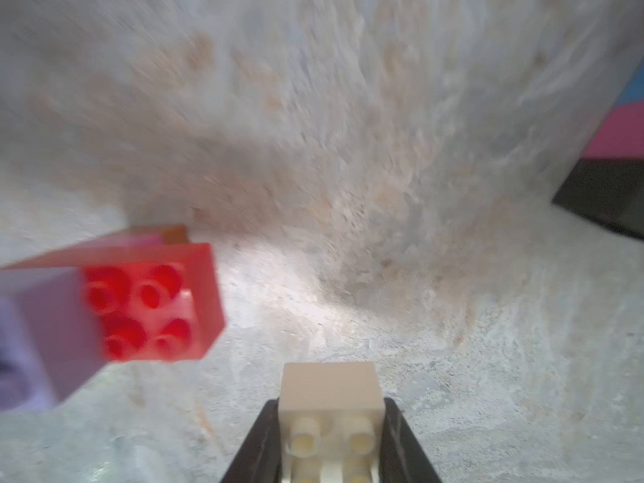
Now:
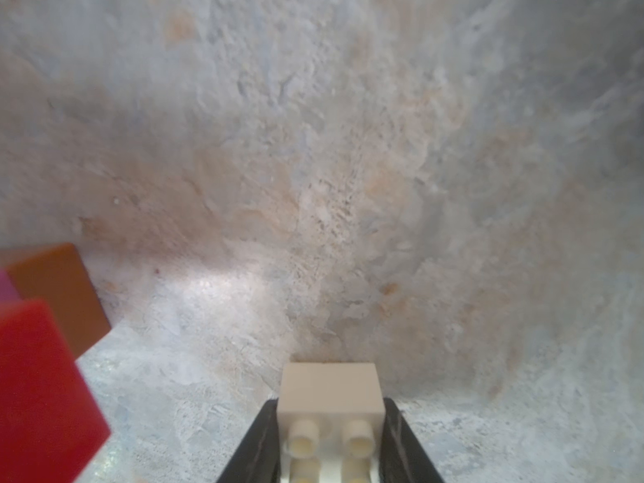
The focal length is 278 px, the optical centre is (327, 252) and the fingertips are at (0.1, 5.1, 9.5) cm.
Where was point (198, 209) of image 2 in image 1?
[269, 206]
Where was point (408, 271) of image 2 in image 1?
[399, 251]
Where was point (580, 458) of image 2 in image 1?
[521, 397]
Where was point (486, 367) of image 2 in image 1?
[451, 321]
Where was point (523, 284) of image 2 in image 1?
[474, 263]
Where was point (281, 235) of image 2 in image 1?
[320, 224]
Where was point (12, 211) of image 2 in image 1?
[151, 202]
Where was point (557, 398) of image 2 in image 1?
[501, 347]
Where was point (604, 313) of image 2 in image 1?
[527, 286]
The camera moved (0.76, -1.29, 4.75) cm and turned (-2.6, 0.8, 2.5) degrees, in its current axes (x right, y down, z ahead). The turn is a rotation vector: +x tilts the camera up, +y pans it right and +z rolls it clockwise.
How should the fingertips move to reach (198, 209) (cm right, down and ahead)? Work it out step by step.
Same point in image 1: (269, 206)
Lens distortion: small
Corrected for the turn = (269, 206) rotated by (2.6, -0.8, -2.5) degrees = (262, 195)
Shift in x = 262 - 198 = 64 px
Pixels from centre = 262 - 327 = -65 px
Depth = (focal length * move right - pixels from centre * move ahead) / shift = (278 * 0.76 - (-65) * 4.75) / 64 = (211.28 - (-308.75)) / 64 = 520.03 / 64 = 8.1 cm
Right of the camera = (x - centre x) * depth / focal length = (198 - 327) * 8.1 / 278 = -3.8 cm
Down from the camera = (y - centre y) * depth / focal length = (209 - 252) * 8.1 / 278 = -1.3 cm
From the fingertips = (right, down, depth) - fingertips = (-3.8, -1.3, 8.1) - (0.1, 5.1, 9.5) = (-3.9, -6.4, -1.4) cm
Between the fingers? no
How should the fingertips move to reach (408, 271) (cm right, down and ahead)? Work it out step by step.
Same point in image 1: (399, 251)
Lens distortion: small, but non-square pixels can throw off triangulation
Estimated depth: about 8.5 cm
Right of the camera = (x - centre x) * depth / focal length = (408 - 327) * 8.5 / 278 = 2.5 cm
Down from the camera = (y - centre y) * depth / focal length = (271 - 252) * 8.5 / 278 = 0.6 cm
From the fingertips = (right, down, depth) - fingertips = (2.5, 0.6, 8.5) - (0.1, 5.1, 9.5) = (2.4, -4.5, -1.0) cm
Between the fingers? no
